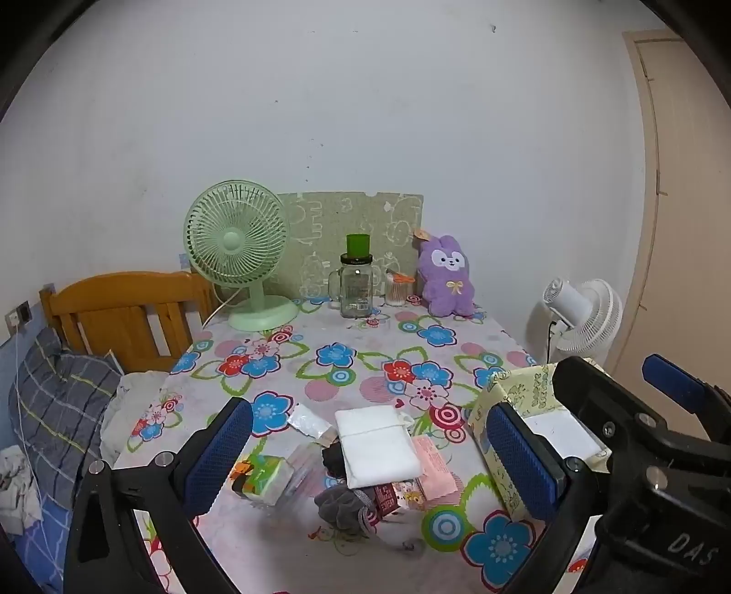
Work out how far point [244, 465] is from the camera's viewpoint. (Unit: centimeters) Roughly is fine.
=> 26 centimeters
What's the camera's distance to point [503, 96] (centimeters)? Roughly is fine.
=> 55 centimeters
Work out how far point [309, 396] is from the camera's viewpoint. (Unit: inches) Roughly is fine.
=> 16 inches
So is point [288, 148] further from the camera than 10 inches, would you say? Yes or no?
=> Yes
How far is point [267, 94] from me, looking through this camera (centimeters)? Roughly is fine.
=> 51 centimeters
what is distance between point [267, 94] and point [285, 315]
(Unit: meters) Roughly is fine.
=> 0.57 meters
